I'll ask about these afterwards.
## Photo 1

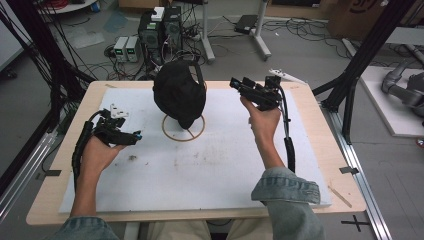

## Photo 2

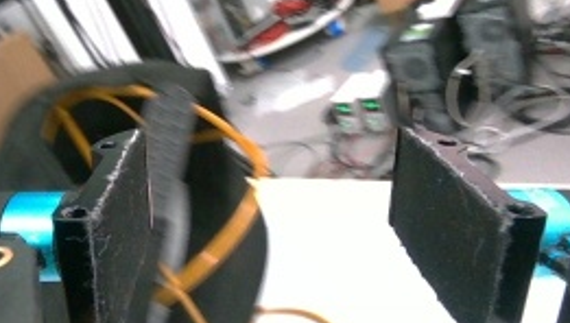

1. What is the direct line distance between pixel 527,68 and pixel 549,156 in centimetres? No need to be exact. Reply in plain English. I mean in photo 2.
Going straight from pixel 527,68 to pixel 549,156 covers 35 cm.
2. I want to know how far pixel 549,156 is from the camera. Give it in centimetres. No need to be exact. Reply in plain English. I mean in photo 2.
In camera coordinates, pixel 549,156 has a depth of 135 cm.
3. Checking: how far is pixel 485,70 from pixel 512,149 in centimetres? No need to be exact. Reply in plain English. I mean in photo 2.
distance from pixel 485,70 to pixel 512,149 is roughly 28 cm
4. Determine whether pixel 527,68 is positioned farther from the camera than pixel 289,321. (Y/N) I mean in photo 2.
Y
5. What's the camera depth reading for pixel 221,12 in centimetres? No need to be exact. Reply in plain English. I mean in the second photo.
The camera is separated from pixel 221,12 by 305 cm.
